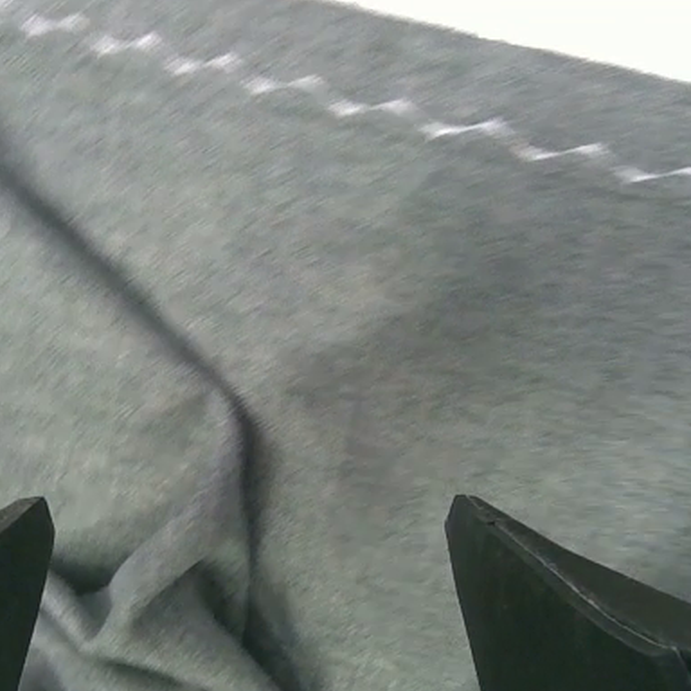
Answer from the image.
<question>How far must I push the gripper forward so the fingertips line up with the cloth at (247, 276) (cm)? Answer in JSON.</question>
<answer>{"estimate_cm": 8.0}</answer>
